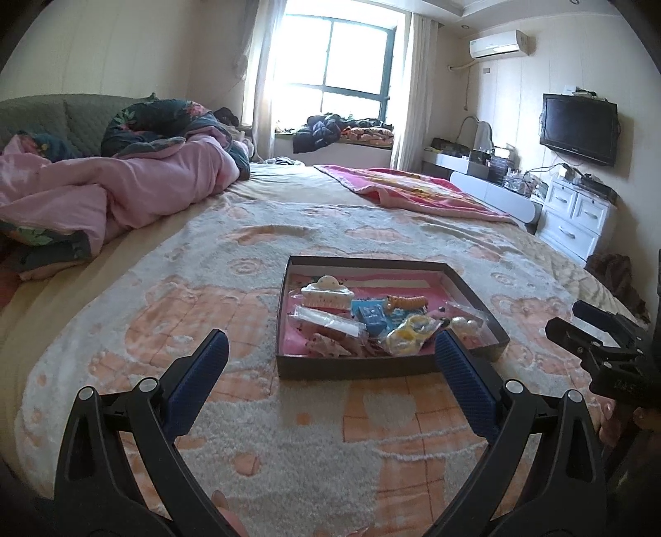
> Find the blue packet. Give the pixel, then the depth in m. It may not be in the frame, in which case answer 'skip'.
(370, 316), 0.32m
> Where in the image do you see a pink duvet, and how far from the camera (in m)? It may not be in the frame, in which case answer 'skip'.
(124, 186), 0.47m
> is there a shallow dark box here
Yes.
